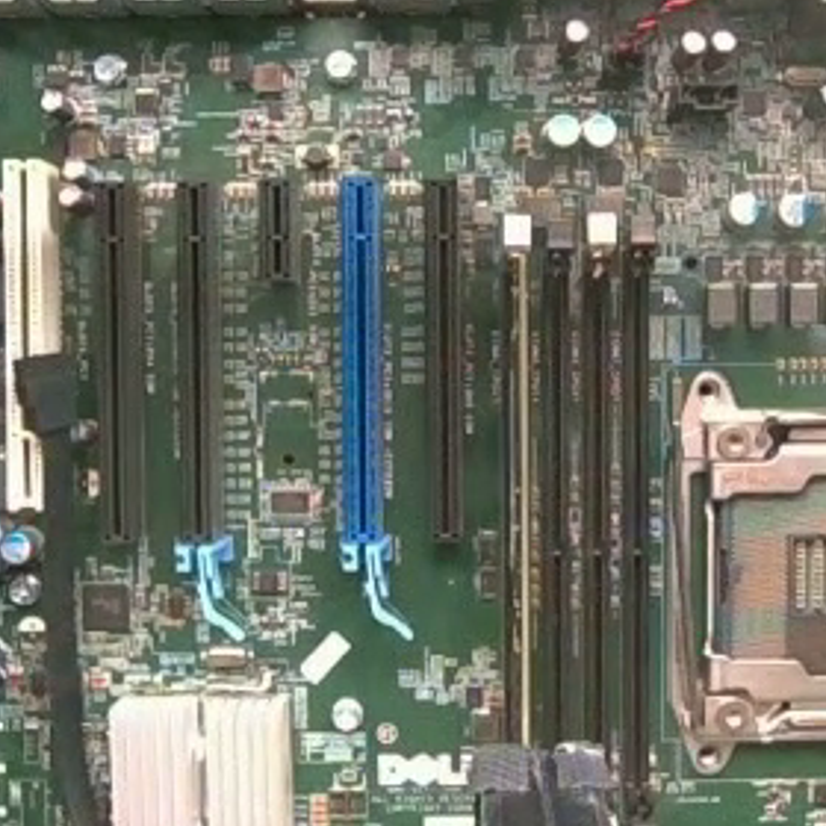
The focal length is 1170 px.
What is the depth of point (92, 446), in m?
0.296
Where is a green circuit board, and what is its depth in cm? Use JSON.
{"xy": [231, 104], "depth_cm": 29.4}
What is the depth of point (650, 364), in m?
0.296
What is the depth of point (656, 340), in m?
0.296
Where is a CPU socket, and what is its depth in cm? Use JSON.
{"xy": [821, 520], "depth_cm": 29.4}
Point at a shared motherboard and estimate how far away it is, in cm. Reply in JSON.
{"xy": [741, 561], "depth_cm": 29.5}
